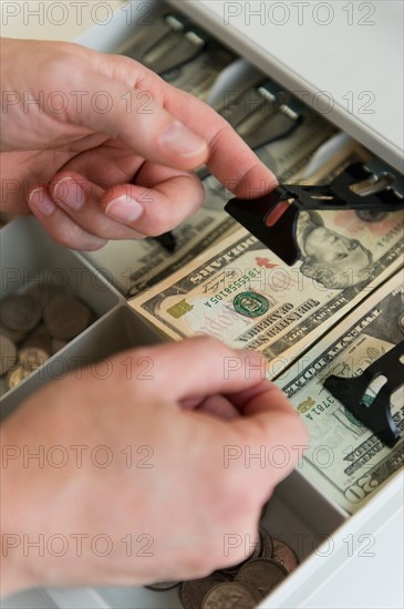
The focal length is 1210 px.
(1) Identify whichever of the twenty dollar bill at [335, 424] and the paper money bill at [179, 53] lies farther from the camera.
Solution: I think the paper money bill.
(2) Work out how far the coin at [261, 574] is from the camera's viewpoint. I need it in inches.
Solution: Approximately 20.3 in.
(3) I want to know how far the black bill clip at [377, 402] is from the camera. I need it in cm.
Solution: Somewhere near 51.1 cm.
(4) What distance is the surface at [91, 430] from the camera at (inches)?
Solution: The surface at [91, 430] sits about 17.2 in away.
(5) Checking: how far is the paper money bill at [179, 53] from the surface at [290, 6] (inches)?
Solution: roughly 3.0 in
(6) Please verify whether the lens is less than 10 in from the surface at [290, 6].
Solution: no
